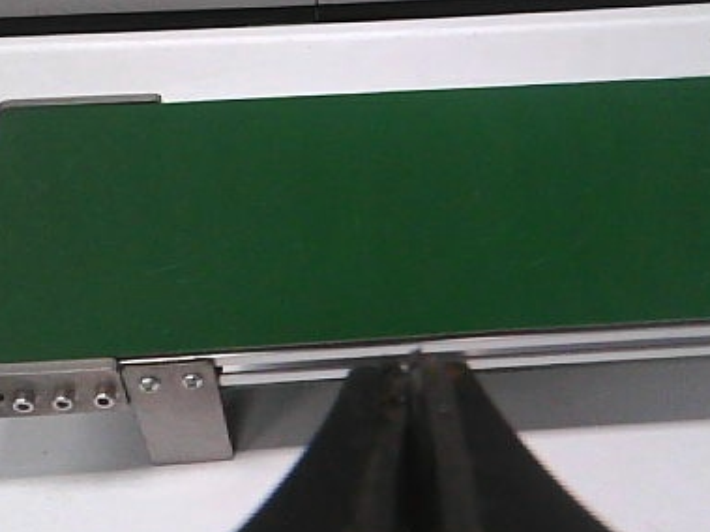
Question: What distance separates point <697, 463> from the camera (cm)?
Answer: about 38.5 cm

Question: Tell me the distance between point <510, 15> and point <697, 463>. In cm, please.
Answer: about 33.0 cm

Question: Range to point <139, 173> (cm)?
Answer: about 41.1 cm

Question: Depth to point <686, 60>, please. In cm, please.
Answer: about 55.9 cm

Question: Let me know the depth of point <62, 75>. In cm, please.
Answer: about 56.9 cm

